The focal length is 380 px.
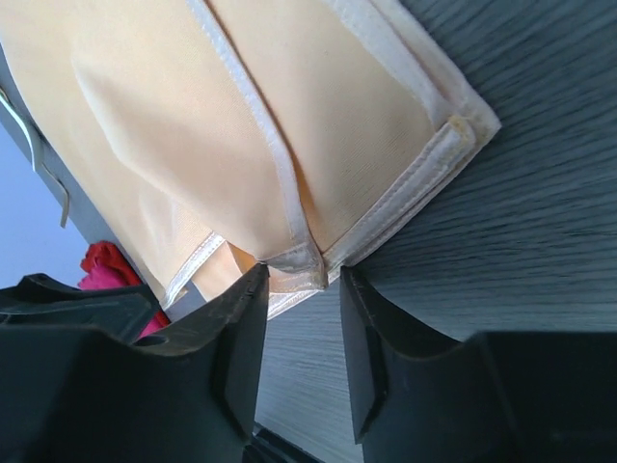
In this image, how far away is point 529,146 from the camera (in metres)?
0.080

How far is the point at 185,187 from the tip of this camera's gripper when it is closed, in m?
0.076

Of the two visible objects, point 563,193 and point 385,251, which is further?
point 385,251

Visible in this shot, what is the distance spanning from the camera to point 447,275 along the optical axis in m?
0.116

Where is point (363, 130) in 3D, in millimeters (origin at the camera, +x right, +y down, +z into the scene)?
(15, -27, 103)

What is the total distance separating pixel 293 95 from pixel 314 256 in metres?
0.058

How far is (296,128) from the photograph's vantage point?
0.119 meters

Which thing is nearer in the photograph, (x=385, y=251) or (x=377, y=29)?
(x=377, y=29)

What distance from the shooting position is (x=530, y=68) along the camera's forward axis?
0.073m

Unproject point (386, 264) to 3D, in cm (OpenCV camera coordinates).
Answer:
(2.7, 1.2, 13.3)

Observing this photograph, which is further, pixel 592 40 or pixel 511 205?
pixel 511 205

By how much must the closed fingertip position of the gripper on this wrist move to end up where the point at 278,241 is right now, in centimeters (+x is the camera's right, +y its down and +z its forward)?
(-1.0, -1.4, 0.6)

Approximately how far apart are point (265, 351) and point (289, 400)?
5.8 centimetres

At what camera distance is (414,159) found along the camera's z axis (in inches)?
3.84

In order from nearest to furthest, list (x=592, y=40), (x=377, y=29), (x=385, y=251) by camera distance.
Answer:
(x=592, y=40) < (x=377, y=29) < (x=385, y=251)

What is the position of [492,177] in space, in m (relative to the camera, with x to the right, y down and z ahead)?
(0.044, -0.013, 0.090)

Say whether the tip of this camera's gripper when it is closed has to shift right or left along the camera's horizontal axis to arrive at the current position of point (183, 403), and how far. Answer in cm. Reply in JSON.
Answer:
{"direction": "left", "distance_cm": 1.6}

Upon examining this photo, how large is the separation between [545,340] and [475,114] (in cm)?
6.1

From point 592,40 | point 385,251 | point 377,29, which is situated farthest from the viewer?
point 385,251

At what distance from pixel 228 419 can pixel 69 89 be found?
238mm

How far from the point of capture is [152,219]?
0.248 meters

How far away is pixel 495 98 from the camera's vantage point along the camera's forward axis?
0.262ft

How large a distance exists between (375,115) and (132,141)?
14.2 centimetres

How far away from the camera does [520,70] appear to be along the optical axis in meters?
0.074

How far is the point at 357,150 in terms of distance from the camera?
108 millimetres

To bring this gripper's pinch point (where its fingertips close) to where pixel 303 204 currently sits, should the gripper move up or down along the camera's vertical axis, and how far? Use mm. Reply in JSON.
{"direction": "up", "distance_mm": 27}

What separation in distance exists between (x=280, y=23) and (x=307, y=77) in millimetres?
16
